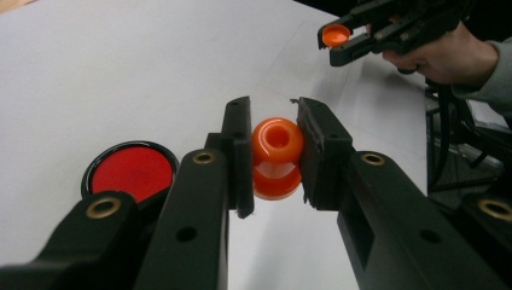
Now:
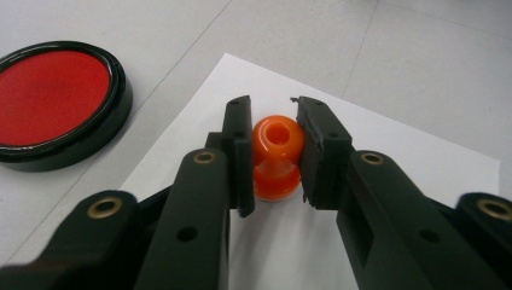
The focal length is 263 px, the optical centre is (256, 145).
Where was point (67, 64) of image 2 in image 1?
[143, 157]
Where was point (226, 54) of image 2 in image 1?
hidden
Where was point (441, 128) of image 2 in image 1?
hidden
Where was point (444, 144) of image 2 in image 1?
hidden
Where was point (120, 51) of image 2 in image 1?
[170, 144]
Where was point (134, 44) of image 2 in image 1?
[179, 140]
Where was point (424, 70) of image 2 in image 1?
hidden
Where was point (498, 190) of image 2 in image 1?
hidden
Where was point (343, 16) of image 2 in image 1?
hidden
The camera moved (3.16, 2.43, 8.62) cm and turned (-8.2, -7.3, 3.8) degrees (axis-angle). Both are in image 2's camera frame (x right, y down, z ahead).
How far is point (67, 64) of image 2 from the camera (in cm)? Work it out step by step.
Same point in image 1: (143, 157)
Lens distortion: small
Corrected for the turn = (143, 157) rotated by (8.2, 7.3, -3.8) degrees = (180, 126)
Disparity in x = 180 − 67 = 113 px
Pixels from centre = 180 − 256 = -76 px
Depth = (focal length × move right − pixels from centre × move ahead) ÷ disparity = (263 × 3.16 − (-76) × 8.62) ÷ 113 = (831.08 − (-655.12)) ÷ 113 = 1486.2 ÷ 113 = 13.2 cm
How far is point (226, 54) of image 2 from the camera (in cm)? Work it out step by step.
Same point in image 1: hidden, so can't triangulate
Depth ≈ 15.2 cm
